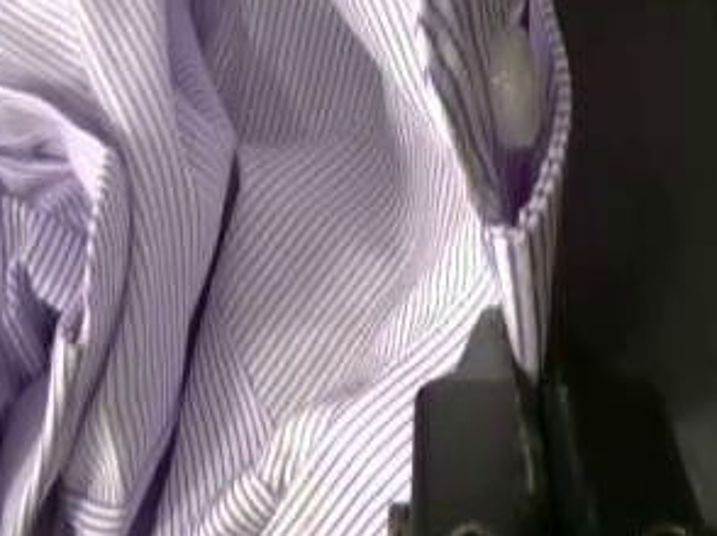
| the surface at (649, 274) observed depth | 15.4 cm |
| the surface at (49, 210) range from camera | 18.9 cm |
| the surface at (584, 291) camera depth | 16.5 cm |
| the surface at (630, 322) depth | 15.5 cm |
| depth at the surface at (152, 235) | 17.3 cm |
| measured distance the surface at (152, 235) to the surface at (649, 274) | 10.4 cm |
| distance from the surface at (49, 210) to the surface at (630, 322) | 13.1 cm |
